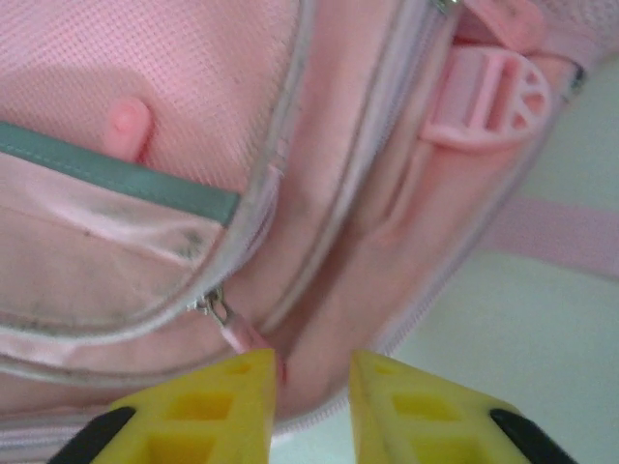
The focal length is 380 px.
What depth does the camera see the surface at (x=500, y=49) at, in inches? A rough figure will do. 5 inches
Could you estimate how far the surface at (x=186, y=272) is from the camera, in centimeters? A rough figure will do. 11 centimeters
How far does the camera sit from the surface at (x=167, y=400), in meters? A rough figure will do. 0.07 meters
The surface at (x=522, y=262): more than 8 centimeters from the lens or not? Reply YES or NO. YES
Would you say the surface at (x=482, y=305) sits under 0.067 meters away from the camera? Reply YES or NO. NO
